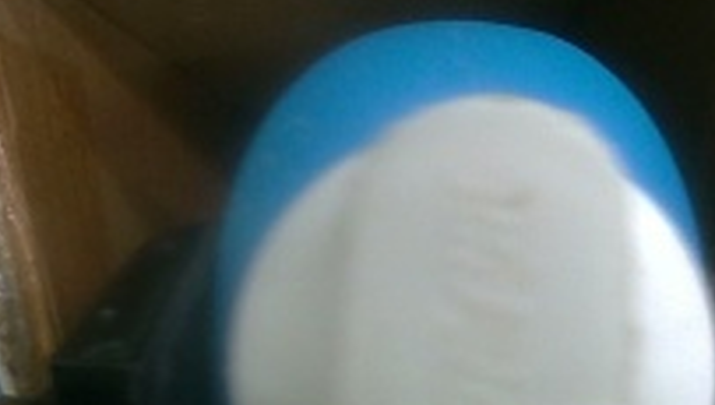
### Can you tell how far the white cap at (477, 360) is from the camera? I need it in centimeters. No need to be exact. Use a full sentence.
Along the camera's viewing axis, the white cap at (477, 360) is 7 centimetres out.

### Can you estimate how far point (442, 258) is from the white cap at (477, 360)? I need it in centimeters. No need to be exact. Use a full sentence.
Measured point to point, the white cap at (477, 360) and point (442, 258) are 1 centimetre apart.

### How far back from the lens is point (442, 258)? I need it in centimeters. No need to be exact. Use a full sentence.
The z-distance from the camera to point (442, 258) is 7 centimetres.

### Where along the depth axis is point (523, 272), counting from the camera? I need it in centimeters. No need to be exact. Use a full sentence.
The z-distance from the camera to point (523, 272) is 7 centimetres.

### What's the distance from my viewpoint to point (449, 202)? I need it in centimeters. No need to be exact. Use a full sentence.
Point (449, 202) sits 7 centimetres from the camera.

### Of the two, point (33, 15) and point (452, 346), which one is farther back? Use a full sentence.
Between point (33, 15) and point (452, 346), the one lying at greater depth is point (33, 15).

